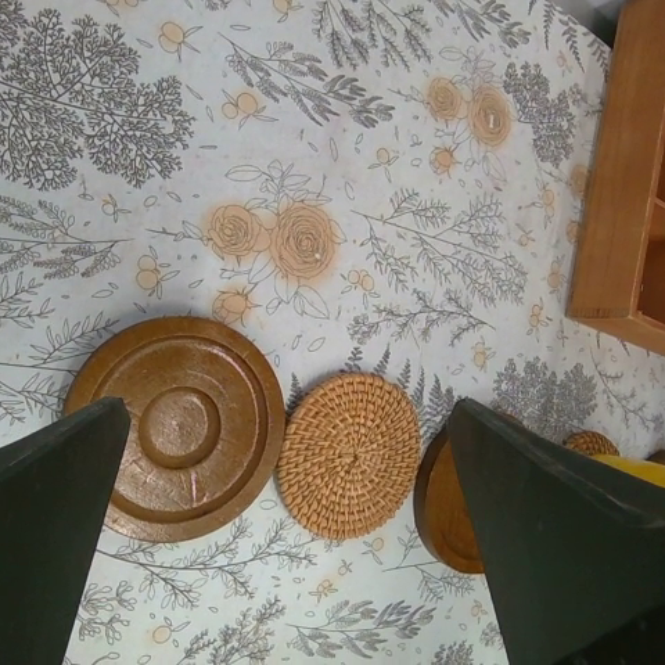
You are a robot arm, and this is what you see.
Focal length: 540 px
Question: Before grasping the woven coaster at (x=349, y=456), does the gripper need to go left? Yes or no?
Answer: no

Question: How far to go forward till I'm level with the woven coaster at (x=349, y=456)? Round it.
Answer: 0.07 meters

